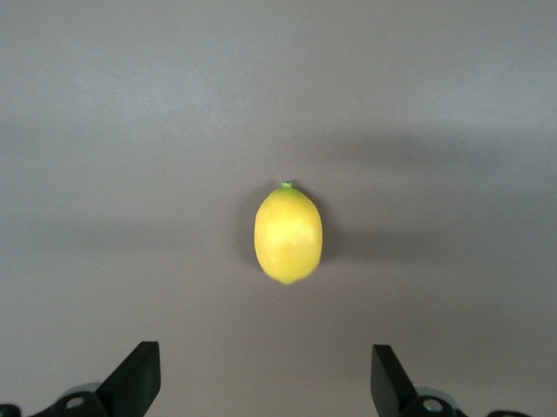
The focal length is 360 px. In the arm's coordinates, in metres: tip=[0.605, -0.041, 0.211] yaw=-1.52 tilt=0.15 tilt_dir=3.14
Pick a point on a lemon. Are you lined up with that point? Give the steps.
Lemon: at (289, 231)
Where the gripper would land: (278, 255)
Offset right in the picture ~ 0.010 m
Offset up in the picture ~ 0.023 m
Picture right, in the arm's axes = (cos(yaw), sin(yaw)) = (cos(-1.52), sin(-1.52)) = (0.051, -0.999)
Picture up, in the arm's axes = (-sin(yaw), cos(yaw)) = (0.999, 0.051)
Move = offset right * picture right + offset up * picture up = 0.010 * (0.051, -0.999) + 0.023 * (0.999, 0.051) = (0.023, -0.009) m
New position = tip + move = (0.605, -0.041) + (0.023, -0.009) = (0.628, -0.050) m
Distance to move = sqrt(0.023**2 + (-0.009)**2) = 0.025 m
Lined up (within 0.02 m)? 0.025 >= 0.02, so no
